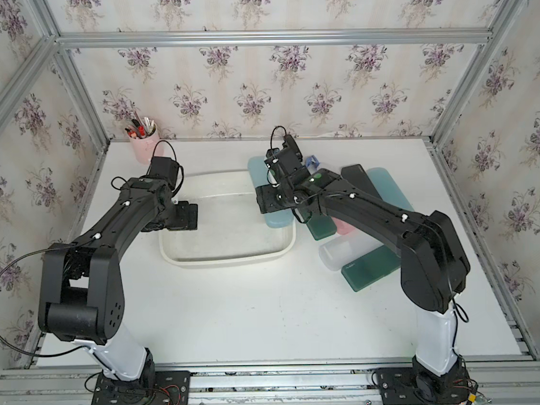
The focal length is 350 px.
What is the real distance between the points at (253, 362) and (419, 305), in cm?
42.2
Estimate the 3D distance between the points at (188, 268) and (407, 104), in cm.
87.7
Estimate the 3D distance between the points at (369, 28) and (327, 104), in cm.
27.9
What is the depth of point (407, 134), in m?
1.276
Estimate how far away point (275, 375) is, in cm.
78.1
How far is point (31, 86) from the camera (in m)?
0.829
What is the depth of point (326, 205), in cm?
63.5
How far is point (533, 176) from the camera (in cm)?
87.7
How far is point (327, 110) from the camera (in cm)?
119.2
